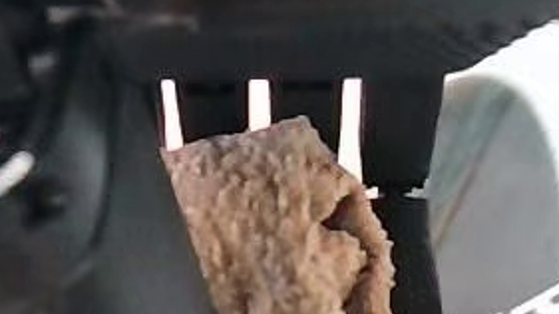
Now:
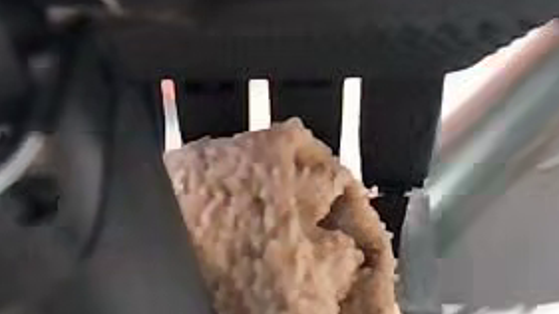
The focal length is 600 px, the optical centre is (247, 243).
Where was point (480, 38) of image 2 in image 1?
on the gripper
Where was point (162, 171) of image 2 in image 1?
on the gripper
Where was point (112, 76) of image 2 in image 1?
on the gripper
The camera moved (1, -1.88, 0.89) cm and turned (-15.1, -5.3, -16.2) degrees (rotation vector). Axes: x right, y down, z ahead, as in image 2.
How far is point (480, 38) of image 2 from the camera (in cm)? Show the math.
Match in image 1: it moves with the camera, so can't triangulate
Depth by eye ≈ 7.0 cm
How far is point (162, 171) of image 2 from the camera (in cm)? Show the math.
Match in image 1: it moves with the camera, so can't triangulate
Depth by eye ≈ 7.0 cm
